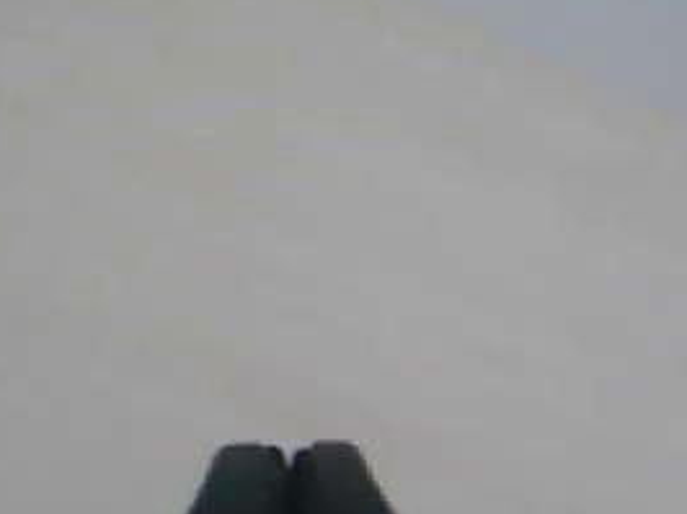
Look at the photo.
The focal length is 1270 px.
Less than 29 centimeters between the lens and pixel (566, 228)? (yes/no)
no
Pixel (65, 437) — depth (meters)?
It's roughly 0.370 meters from the lens.
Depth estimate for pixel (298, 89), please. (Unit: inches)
It's roughly 23.2 inches from the lens.
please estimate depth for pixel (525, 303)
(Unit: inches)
About 21.4 inches from the camera.
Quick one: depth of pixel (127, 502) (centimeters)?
36.4 centimeters, roughly.
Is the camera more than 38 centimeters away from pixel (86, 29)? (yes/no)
yes
